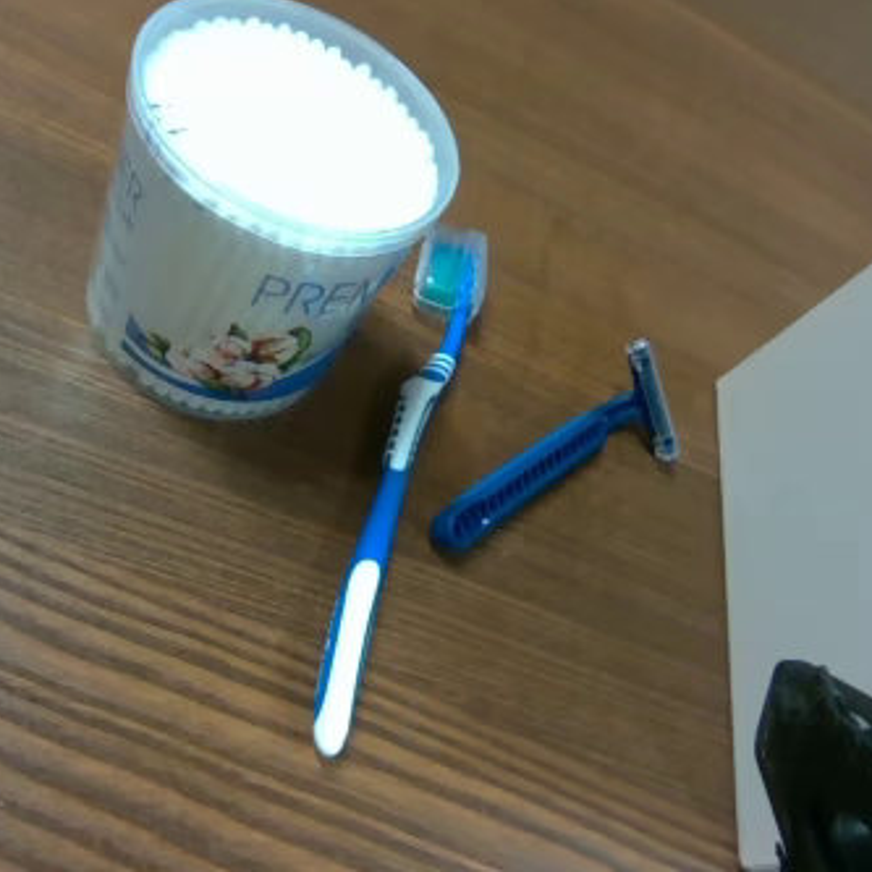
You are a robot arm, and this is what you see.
Q1. To put the white-lidded jar at the image centre by turning the camera, should the camera turn left or right?
A1. Left.

Q2. In a list sorted by increasing x-coordinate, would an object exactly at the image centre come before or after the white-lidded jar?
A2. After.

